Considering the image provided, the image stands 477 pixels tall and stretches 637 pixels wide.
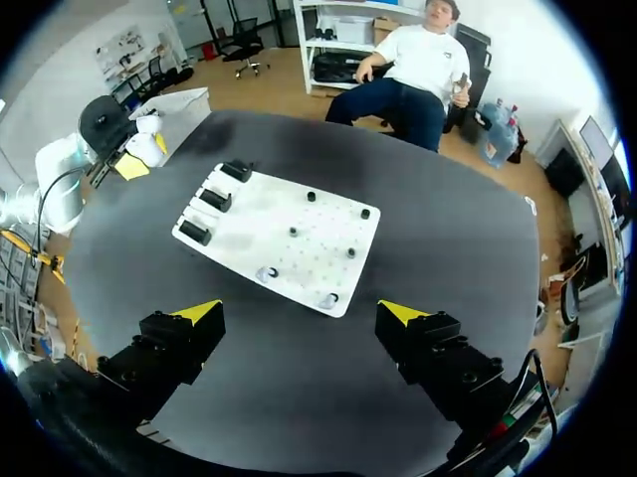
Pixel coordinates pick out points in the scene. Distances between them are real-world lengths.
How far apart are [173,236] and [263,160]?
0.208 metres

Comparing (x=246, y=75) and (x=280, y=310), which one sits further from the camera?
(x=246, y=75)

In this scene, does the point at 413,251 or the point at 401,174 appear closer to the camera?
the point at 413,251

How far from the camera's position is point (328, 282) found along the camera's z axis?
251 mm

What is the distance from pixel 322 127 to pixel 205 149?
256mm

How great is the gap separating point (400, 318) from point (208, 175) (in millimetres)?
389

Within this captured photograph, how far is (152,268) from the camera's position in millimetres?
287

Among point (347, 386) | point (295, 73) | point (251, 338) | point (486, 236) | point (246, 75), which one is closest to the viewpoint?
point (347, 386)

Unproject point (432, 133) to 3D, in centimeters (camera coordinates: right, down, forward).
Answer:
(54.9, -43.0, 73.1)

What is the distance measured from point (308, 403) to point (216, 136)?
52.5 cm

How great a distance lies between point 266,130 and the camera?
400mm

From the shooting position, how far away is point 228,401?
0.639 feet

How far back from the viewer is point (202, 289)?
0.266 m

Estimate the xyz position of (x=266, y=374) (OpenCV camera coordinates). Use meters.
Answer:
(-0.050, 0.176, 0.213)

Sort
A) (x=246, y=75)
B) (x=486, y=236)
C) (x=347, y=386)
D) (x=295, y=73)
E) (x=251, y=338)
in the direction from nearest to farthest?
1. (x=347, y=386)
2. (x=251, y=338)
3. (x=486, y=236)
4. (x=295, y=73)
5. (x=246, y=75)

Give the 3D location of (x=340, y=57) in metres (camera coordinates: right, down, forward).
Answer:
(0.311, -1.602, 1.418)

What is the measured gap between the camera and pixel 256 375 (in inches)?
8.36

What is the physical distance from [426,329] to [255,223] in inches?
10.38

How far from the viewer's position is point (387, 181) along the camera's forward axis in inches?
12.39

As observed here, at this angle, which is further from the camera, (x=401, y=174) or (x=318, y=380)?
(x=401, y=174)

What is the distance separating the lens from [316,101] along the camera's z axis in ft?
5.481

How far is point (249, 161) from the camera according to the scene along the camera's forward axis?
0.362 m

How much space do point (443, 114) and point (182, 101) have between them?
109.9 centimetres
